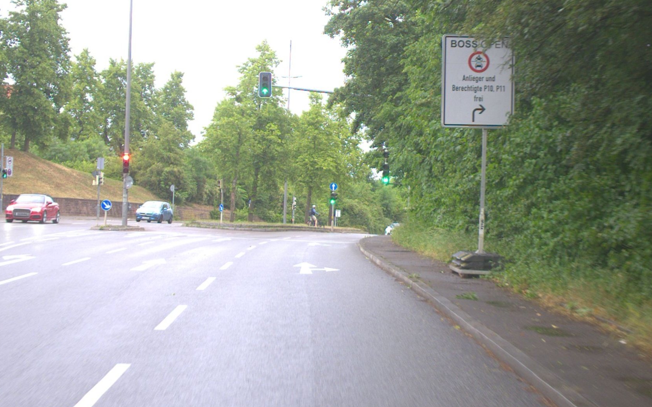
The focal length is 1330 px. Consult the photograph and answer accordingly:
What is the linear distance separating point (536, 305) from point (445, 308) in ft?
3.74

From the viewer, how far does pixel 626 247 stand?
1793 cm

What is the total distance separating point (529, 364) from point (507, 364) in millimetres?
603

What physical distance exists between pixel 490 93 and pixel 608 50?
222 inches

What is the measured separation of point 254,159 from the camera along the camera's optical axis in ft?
259

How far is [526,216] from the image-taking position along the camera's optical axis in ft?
75.1

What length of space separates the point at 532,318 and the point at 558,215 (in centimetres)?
492

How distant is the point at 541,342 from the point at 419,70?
95.5 ft

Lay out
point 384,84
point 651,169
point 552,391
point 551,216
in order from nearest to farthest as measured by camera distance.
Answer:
point 552,391
point 651,169
point 551,216
point 384,84

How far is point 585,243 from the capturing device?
19924 millimetres

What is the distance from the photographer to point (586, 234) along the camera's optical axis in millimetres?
18031

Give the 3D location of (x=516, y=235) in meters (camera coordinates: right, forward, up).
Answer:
(3.45, 24.25, -0.58)

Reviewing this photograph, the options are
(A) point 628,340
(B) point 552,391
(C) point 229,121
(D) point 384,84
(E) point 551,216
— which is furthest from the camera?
(C) point 229,121

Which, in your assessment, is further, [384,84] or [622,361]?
[384,84]

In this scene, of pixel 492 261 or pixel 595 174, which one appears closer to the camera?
pixel 595 174

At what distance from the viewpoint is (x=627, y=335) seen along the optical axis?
43.1ft

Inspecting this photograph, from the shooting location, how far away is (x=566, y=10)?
14888 millimetres

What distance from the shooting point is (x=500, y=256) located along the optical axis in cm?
2243

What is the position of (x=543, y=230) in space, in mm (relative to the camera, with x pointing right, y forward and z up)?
(3678, 22619, -456)

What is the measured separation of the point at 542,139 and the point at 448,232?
12121 mm

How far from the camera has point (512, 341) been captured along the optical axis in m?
12.3

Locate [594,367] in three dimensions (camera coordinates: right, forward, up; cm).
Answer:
(216, 1077, -131)

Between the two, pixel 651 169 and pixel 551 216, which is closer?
pixel 651 169
